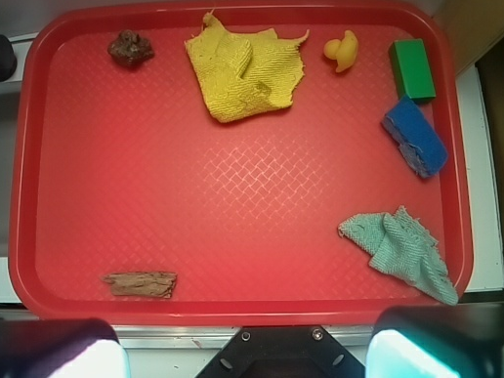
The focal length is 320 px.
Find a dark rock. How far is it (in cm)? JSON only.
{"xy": [131, 49], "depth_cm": 30.5}
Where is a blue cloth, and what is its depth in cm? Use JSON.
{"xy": [397, 250], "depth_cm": 28.0}
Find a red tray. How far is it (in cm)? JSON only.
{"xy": [184, 198], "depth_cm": 30.2}
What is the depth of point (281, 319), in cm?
27.3
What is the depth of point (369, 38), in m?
0.31
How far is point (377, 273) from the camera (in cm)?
29.1
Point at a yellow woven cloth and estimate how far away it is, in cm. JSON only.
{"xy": [242, 71], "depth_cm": 29.9}
